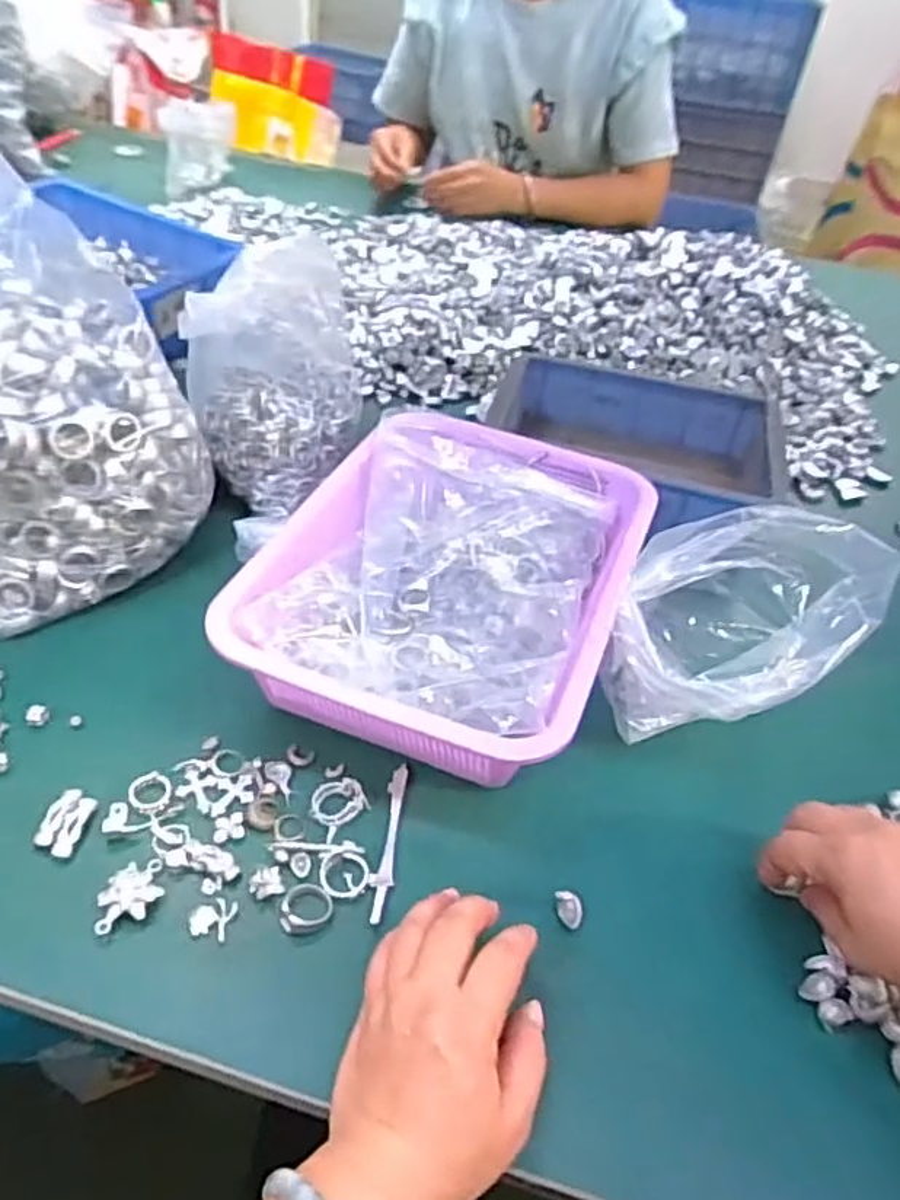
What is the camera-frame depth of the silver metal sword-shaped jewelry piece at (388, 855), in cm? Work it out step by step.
Edges: (403, 763), (374, 927)
Actual size across the view: about 9.4 cm
Apparent size = sqrt((403 - 374)^2 + (927 - 763)^2) = 167 px
Focal length: about 820 px
Distance from the camera = focal length * actual size / apparent size = 820 * 9.4 / 167 = 46.2 cm
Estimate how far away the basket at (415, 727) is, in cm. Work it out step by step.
Edges: (213, 599), (578, 728)
Actual size across the view: about 26.9 cm
Apparent size = sqrt((578 - 213)^2 + (728 - 599)^2) = 387 px
Distance from the camera = focal length * actual size / apparent size = 820 * 26.9 / 387 = 57.0 cm
